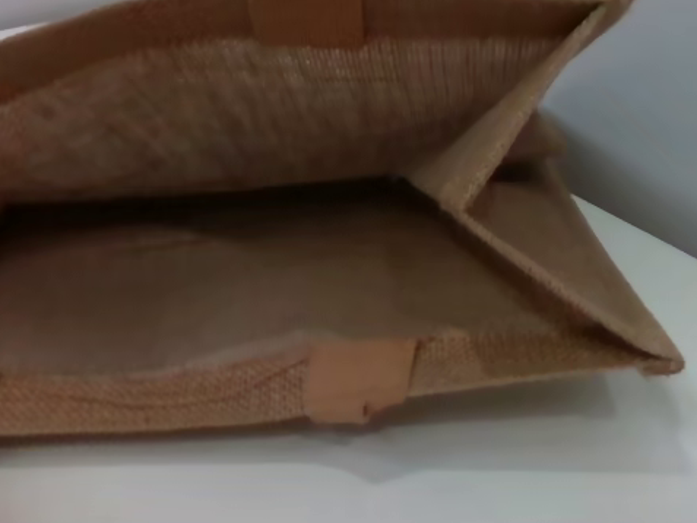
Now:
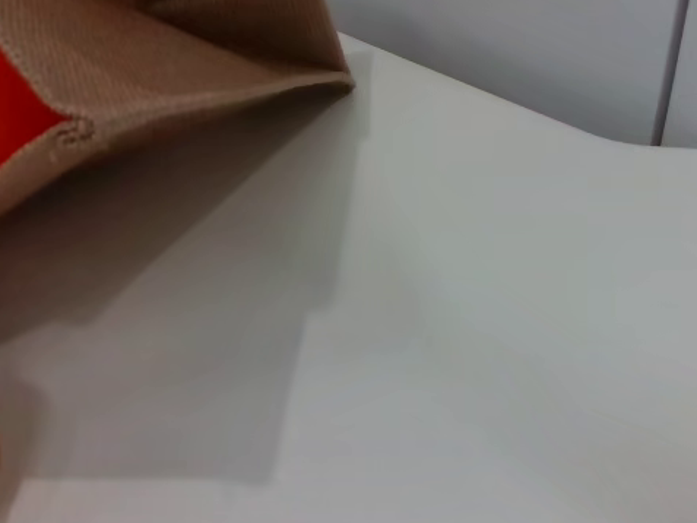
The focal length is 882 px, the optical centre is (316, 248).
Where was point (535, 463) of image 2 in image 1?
out of view
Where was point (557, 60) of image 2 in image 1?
out of view
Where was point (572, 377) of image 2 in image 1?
out of view
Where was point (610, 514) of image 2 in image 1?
out of view
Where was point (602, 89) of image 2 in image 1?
out of view
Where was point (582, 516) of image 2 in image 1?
out of view
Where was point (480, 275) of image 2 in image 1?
out of view
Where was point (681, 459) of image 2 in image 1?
out of view
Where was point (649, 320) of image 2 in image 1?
out of view
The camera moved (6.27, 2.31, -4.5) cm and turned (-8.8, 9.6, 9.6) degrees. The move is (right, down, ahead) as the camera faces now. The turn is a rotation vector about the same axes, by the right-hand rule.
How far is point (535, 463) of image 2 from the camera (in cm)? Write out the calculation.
In image 1: out of view, so can't triangulate
Depth ≈ 25.3 cm
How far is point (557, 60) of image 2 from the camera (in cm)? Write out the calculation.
In image 1: out of view, so can't triangulate
Depth ≈ 36.9 cm
